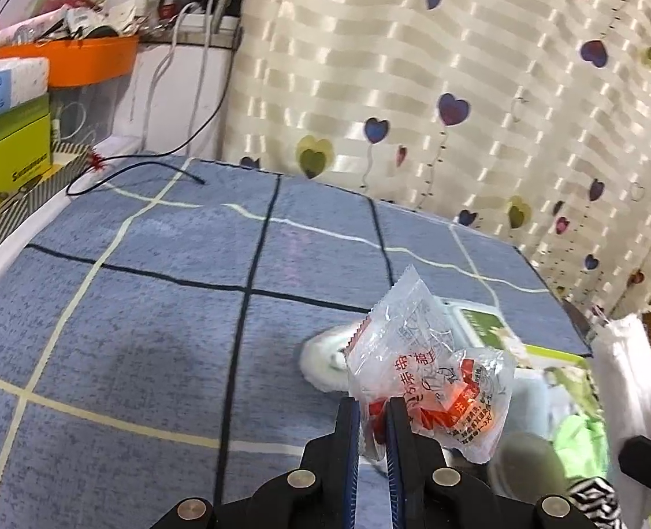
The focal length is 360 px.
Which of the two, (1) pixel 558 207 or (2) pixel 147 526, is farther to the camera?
(1) pixel 558 207

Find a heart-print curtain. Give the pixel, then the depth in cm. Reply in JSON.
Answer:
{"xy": [486, 104], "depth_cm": 58.6}

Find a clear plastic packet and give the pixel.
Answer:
(428,370)

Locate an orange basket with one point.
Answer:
[82, 63]

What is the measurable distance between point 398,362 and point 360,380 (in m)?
0.015

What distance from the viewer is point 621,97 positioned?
0.558 m

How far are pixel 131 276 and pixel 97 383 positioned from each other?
0.407 ft

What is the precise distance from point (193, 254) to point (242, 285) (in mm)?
71

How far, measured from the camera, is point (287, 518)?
59 millimetres

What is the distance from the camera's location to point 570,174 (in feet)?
2.038

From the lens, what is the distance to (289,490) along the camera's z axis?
6.8 centimetres

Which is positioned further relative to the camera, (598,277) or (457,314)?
(598,277)

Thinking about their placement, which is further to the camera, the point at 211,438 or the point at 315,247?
the point at 315,247

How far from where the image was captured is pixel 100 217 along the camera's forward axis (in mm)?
371

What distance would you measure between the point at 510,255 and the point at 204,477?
643 mm

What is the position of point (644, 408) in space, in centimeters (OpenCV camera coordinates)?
(13.6, 5.6, 9.6)

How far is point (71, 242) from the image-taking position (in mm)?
322

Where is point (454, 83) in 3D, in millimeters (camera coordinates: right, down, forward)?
(233, -358, 590)

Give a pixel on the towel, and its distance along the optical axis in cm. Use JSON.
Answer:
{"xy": [631, 393], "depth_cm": 9.8}

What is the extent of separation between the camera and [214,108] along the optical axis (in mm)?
631

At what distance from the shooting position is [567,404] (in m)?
0.259

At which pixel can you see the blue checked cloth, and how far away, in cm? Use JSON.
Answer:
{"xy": [140, 335], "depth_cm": 26.3}
